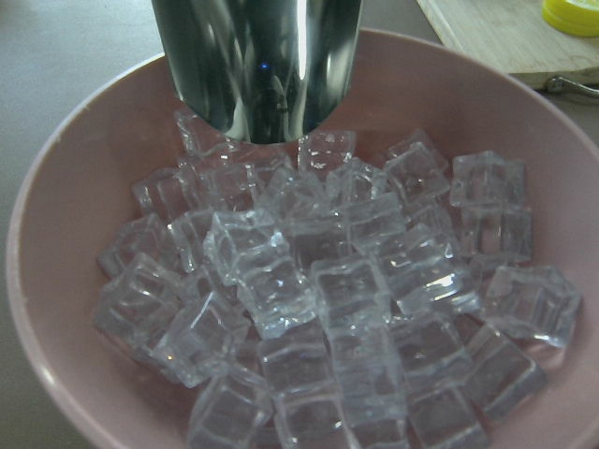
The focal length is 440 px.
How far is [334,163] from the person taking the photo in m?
0.23

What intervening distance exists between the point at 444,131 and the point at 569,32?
0.795 feet

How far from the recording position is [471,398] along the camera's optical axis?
153 mm

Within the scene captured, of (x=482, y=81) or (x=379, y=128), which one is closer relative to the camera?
(x=482, y=81)

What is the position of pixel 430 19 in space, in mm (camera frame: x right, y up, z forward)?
(120, 190, 397)

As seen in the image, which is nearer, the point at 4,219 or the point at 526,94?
the point at 526,94

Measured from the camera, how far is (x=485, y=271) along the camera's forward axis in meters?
0.20

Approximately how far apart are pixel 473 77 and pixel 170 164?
0.502 ft

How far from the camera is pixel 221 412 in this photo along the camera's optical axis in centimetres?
14.6

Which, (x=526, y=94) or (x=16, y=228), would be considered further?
(x=526, y=94)

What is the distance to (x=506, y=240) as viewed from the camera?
199mm

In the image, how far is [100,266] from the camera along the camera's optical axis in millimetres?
188

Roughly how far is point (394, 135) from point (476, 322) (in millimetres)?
109

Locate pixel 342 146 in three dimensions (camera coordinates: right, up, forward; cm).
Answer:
(2.2, 4.2, 22.8)

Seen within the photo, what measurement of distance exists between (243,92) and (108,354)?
109 millimetres

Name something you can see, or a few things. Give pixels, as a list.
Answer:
- ice (328,309)

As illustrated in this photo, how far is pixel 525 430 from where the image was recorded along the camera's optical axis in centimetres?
13.6

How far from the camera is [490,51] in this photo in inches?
13.67
